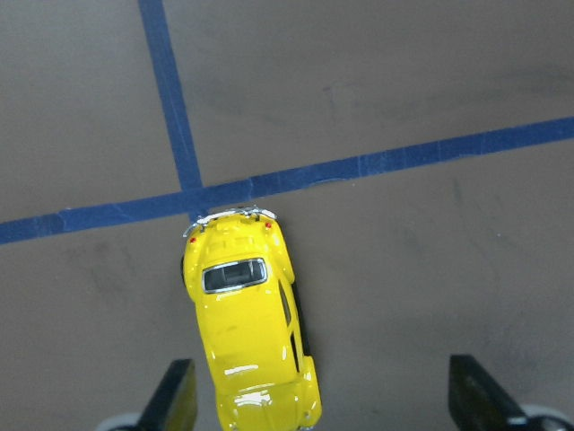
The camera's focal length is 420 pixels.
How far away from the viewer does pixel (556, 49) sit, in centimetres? Roughly 18.1 cm.
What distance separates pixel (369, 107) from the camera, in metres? Maybe 0.185 m.
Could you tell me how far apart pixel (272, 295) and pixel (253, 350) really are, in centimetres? That's roughly 2.3 cm.
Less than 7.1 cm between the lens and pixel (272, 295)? no
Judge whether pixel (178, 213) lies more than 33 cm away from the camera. no
